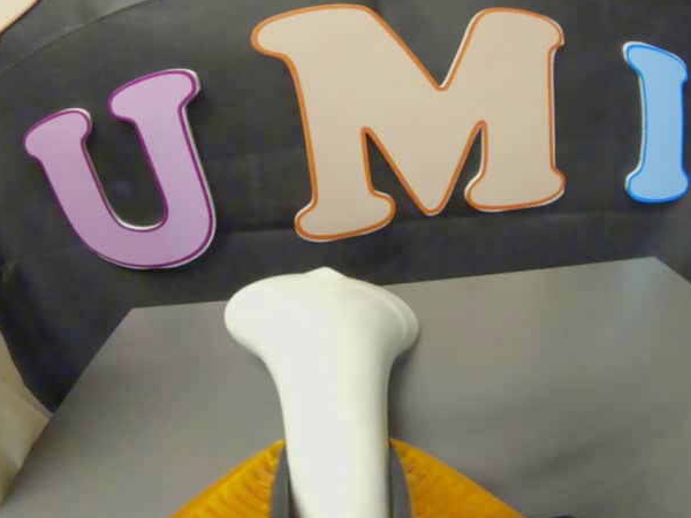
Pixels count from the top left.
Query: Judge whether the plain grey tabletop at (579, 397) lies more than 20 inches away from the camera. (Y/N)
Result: N
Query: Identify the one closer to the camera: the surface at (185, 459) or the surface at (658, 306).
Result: Going with the surface at (185, 459).
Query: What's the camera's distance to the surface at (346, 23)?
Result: Approximately 13 inches.
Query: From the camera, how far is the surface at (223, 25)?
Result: About 13 inches.
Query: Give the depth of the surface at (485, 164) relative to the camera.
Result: It's 16 inches away.
